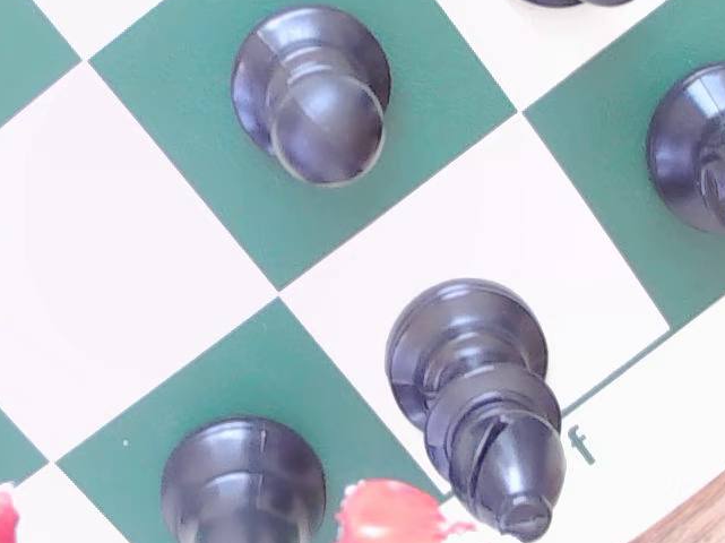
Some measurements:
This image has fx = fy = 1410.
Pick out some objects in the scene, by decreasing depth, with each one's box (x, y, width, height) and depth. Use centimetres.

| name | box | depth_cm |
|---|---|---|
| black chess pawn | [387, 279, 180, 263] | 15.7 |
| black chess pawn | [232, 6, 160, 180] | 13.6 |

